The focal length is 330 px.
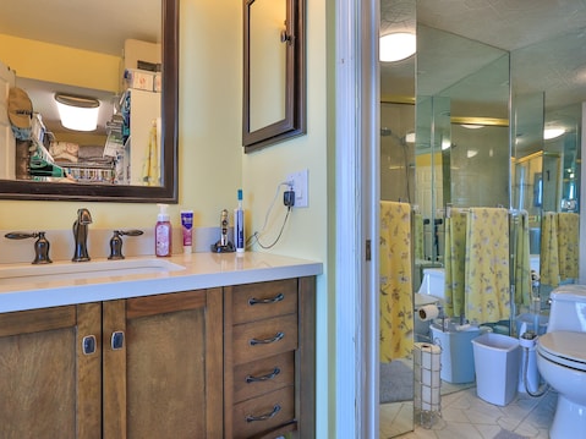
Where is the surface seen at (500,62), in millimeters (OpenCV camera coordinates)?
(1538, -1167, 2544)

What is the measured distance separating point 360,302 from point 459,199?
179cm

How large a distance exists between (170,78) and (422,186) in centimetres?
190

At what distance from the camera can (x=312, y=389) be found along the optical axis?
1.15 m

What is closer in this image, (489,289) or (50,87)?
(50,87)

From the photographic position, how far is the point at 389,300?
1.54 meters

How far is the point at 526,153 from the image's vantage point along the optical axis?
8.44 ft

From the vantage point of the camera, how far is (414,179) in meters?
2.03

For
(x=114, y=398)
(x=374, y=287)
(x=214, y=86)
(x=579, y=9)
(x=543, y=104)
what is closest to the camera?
(x=114, y=398)

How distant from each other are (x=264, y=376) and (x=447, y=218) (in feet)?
6.10

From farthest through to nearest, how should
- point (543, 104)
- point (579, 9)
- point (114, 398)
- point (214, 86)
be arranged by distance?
1. point (543, 104)
2. point (579, 9)
3. point (214, 86)
4. point (114, 398)

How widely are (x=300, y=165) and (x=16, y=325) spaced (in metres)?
0.94

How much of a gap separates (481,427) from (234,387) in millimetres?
1413

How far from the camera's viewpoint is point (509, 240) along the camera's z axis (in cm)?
249

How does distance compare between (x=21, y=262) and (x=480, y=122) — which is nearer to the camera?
(x=21, y=262)

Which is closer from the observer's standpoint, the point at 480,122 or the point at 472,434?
the point at 472,434

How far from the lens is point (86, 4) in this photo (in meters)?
1.26

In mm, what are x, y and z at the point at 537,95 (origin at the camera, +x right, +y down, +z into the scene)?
(1780, -905, 2517)

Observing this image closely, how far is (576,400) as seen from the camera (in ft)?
5.10

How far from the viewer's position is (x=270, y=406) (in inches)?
43.1

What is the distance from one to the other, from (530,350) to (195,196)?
2.13m

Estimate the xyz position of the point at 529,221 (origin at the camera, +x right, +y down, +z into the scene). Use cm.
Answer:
(174, 2, 255)

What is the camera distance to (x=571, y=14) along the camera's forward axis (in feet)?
6.91
